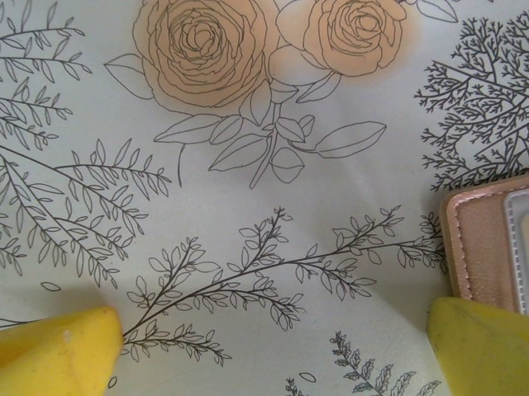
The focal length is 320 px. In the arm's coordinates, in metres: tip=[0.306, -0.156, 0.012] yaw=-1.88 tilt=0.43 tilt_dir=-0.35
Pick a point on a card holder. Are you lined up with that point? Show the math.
Card holder: at (483, 218)
Going straight down, the gripper lands at: (273, 316)
Gap right in the picture ≈ 0.060 m
Gap up in the picture ≈ 0.029 m
Picture right, in the arm's axes = (cos(yaw), sin(yaw)) = (cos(-1.88), sin(-1.88)) = (-0.304, -0.953)
Picture up, in the arm's axes = (-sin(yaw), cos(yaw)) = (0.953, -0.304)
Move = gap right × picture right + gap up × picture up = 0.060 × (-0.304, -0.953) + 0.029 × (0.953, -0.304) = (0.009, -0.066) m
Target = tip + move = (0.306, -0.156) + (0.009, -0.066) = (0.315, -0.222) m
Length of the move = √(0.009² + (-0.066)²) = 0.067 m
Lined up (within 0.02 m)? 0.067 ≥ 0.02, so no
